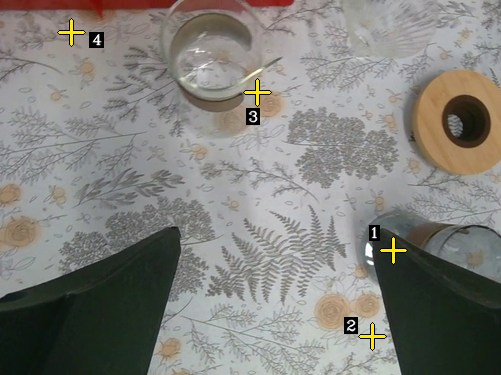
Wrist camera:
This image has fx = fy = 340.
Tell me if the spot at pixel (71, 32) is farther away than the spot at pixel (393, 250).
yes
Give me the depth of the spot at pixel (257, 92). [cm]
Depth: 37.1 centimeters.
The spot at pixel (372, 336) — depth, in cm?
It's about 36.2 centimeters away.
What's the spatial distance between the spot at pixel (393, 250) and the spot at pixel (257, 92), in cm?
About 28.5 centimeters, straight-line.
